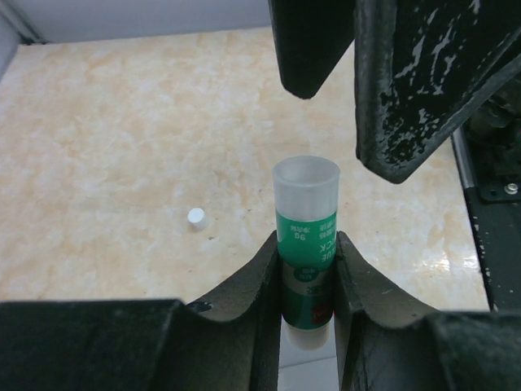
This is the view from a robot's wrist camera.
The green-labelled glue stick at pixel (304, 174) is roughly 0.7 inches across.
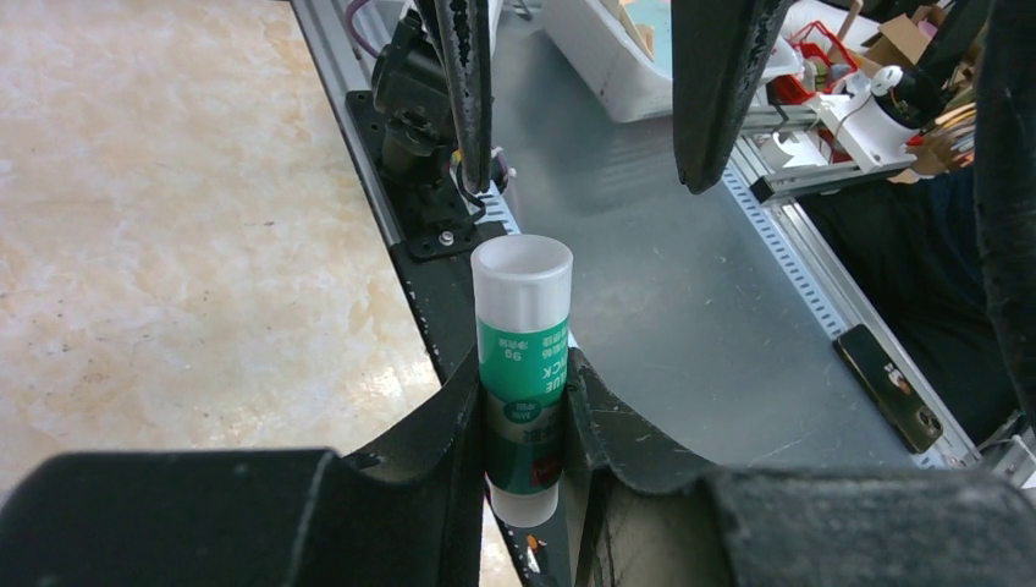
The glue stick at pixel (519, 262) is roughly 0.7 inches across.
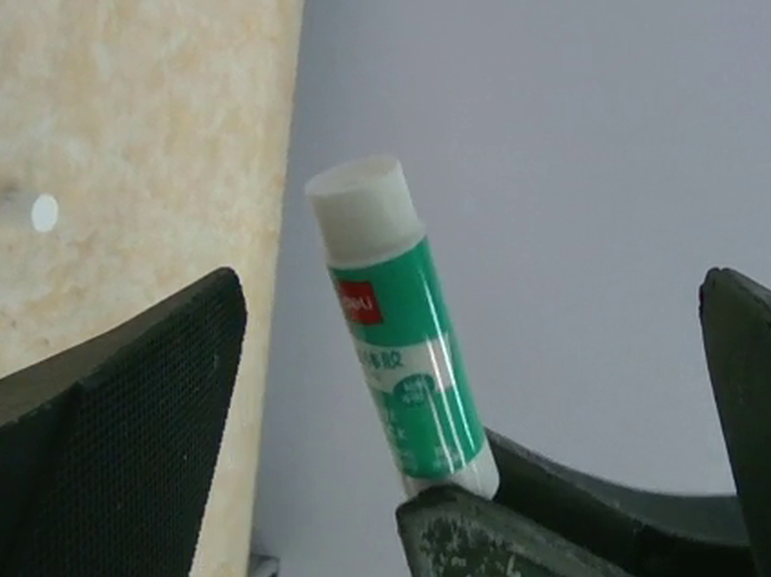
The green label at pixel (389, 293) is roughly 0.7 inches across.
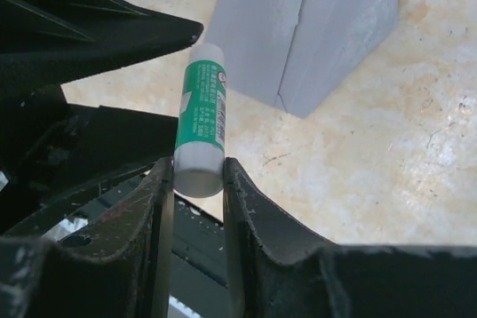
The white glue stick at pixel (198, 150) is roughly 0.7 inches across.
